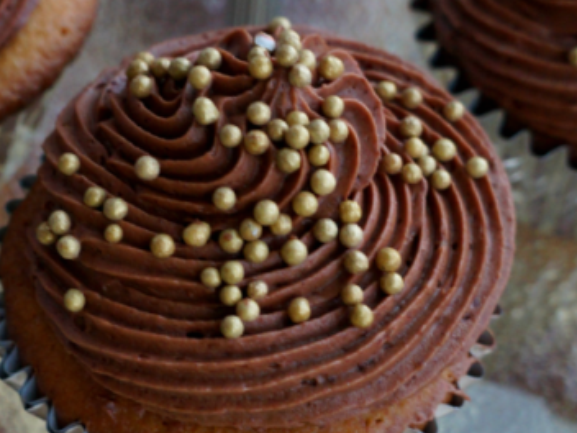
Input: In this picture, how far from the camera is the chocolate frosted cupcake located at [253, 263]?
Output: 28.4 cm
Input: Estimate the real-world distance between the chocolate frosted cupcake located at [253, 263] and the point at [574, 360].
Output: 6.5 cm
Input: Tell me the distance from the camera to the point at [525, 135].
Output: 32.8 cm
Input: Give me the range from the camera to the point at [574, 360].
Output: 32.7 cm
